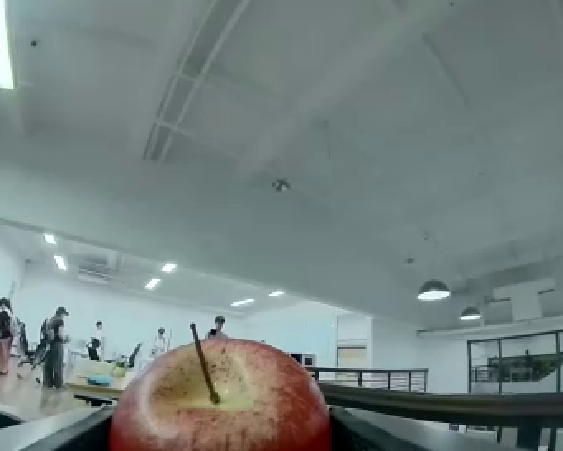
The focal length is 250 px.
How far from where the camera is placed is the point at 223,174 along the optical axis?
351.0 cm

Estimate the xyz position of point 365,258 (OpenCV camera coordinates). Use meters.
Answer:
(1.622, 0.588, 4.797)

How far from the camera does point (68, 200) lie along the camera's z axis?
232.5 cm

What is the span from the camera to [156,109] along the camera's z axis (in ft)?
8.146

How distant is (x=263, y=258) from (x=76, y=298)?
433.7cm

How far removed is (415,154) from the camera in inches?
120.64

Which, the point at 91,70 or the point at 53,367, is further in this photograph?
the point at 53,367

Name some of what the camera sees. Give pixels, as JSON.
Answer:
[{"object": "apple", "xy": [220, 441]}]

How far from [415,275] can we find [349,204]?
9.446 ft

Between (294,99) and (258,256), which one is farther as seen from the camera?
(258,256)

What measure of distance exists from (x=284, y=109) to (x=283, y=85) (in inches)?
11.11

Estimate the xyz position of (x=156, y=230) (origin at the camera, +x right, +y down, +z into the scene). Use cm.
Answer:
(-153.5, 1.2, 285.2)

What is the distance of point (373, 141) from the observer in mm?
3001

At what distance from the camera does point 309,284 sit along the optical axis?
403.6cm

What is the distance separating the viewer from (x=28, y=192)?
6.790ft

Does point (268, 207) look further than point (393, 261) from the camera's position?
No

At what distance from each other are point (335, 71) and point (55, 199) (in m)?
3.294

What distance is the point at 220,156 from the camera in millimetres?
3218
